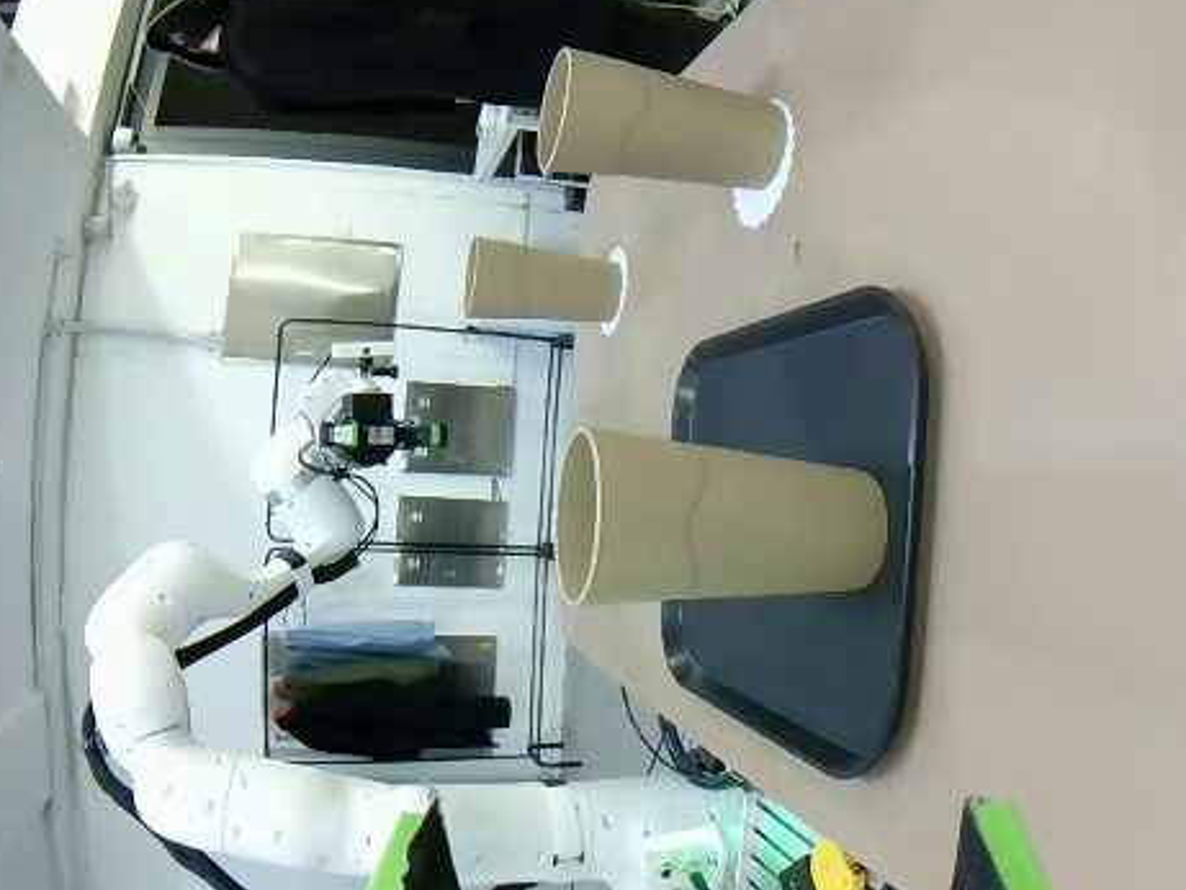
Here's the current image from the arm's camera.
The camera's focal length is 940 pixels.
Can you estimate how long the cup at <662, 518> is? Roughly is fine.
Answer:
It's 17 cm long.
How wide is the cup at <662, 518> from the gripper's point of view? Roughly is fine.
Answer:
Roughly 7 cm.
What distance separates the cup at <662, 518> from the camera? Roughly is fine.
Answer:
The depth is 42 cm.
